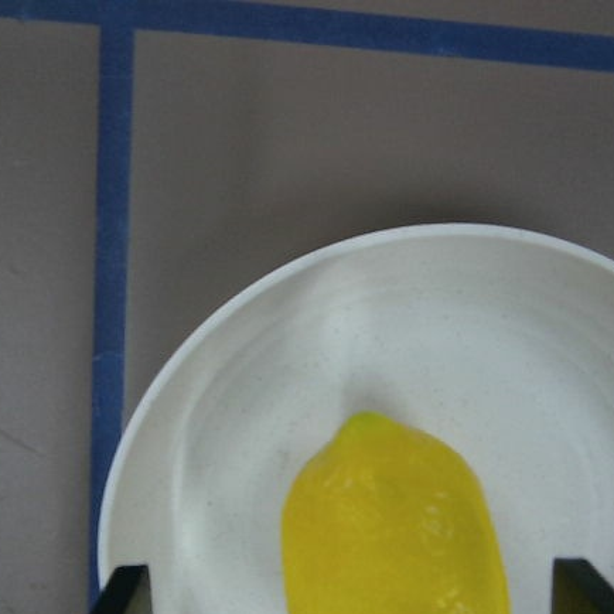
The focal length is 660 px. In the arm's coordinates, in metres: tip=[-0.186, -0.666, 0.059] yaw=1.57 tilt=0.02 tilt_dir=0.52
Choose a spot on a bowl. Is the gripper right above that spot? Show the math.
Bowl: pixel (593, 409)
Spot straight below the gripper: (346, 576)
Error right in the picture: about 0.081 m
Error up in the picture: about 0.028 m
Picture right, in the arm's axes = (cos(yaw), sin(yaw)) = (cos(1.57), sin(1.57)) = (0.001, 1.000)
Picture up, in the arm's axes = (-sin(yaw), cos(yaw)) = (-1.000, 0.001)
Move = error right * picture right + error up * picture up = 0.081 * (0.001, 1.000) + 0.028 * (-1.000, 0.001) = (-0.028, 0.081) m
Goal = tip + move = (-0.186, -0.666) + (-0.028, 0.081) = (-0.214, -0.585) m
Length of the move = sqrt((-0.028)^2 + 0.081^2) = 0.086 m
Lined up (within 0.02 m)? 0.086 >= 0.02, so no
